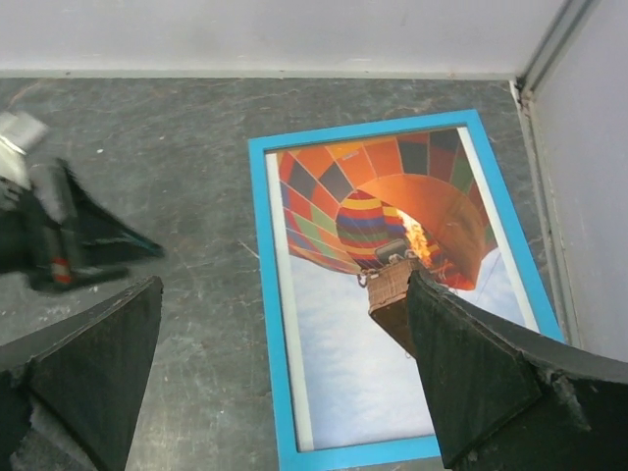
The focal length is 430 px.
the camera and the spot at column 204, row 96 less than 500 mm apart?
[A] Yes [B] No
B
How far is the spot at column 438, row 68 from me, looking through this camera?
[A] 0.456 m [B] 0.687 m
B
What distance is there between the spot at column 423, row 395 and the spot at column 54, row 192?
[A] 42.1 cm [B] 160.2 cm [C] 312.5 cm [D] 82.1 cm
A
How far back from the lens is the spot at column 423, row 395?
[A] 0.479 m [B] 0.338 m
A
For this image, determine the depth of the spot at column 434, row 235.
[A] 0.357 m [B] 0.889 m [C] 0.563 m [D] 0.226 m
C
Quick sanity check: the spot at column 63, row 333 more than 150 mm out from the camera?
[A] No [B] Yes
A
